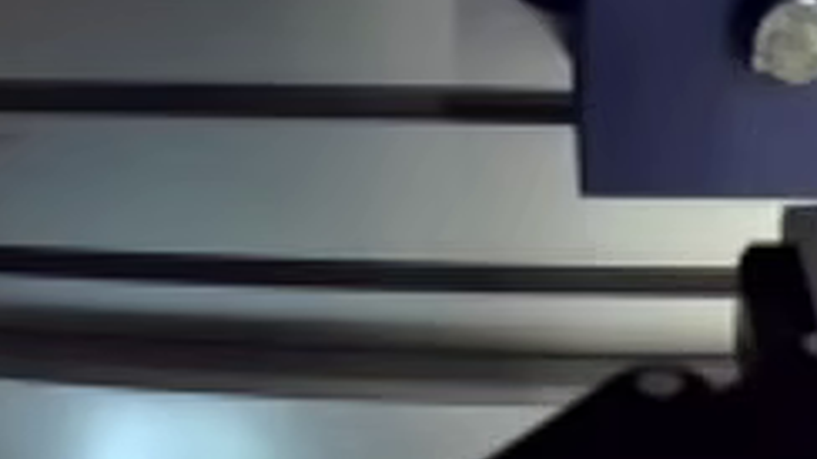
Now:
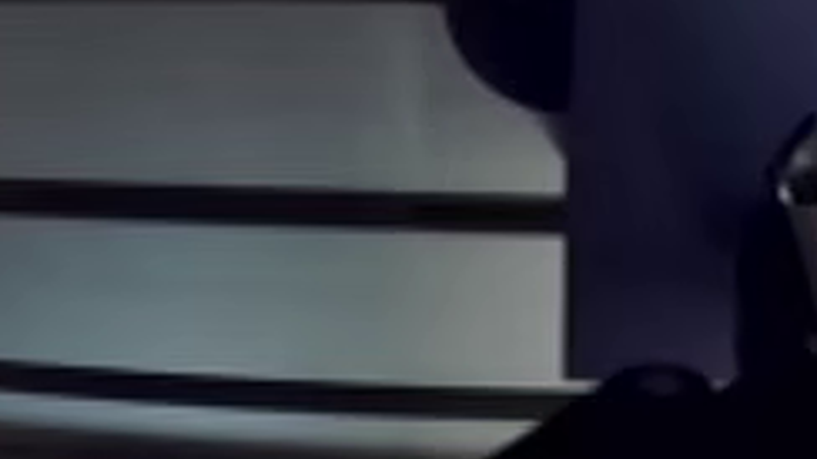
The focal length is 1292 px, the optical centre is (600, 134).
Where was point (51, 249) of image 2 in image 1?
[133, 144]
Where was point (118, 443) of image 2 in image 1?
[179, 324]
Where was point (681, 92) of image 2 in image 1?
out of view
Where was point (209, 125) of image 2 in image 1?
[276, 32]
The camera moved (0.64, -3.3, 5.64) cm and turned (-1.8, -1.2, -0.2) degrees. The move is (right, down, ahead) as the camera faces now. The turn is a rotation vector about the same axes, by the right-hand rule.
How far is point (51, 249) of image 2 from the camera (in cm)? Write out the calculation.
Same point in image 1: (133, 144)
Lens distortion: too large to triangulate
Estimated depth ≈ 26.2 cm
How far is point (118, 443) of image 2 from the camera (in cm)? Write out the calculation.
Same point in image 1: (179, 324)
Lens distortion: too large to triangulate
Estimated depth ≈ 28.7 cm
